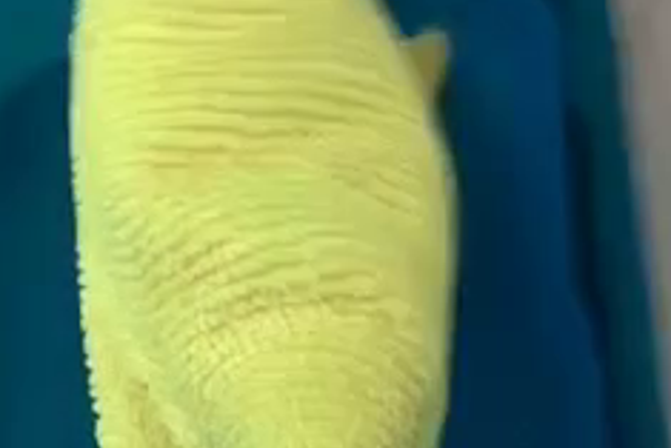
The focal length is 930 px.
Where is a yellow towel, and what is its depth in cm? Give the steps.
Location: (261, 155)
Opposite edges: (87, 340), (446, 340)
Size in pixels = 446 − 87 = 359 px
Physical size ≈ 4.4 cm
Depth = focal length × physical size / size in pixels = 930 × 4.4 / 359 = 11.4 cm
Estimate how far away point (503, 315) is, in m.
0.179
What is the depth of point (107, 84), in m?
0.111
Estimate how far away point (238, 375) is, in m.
0.095
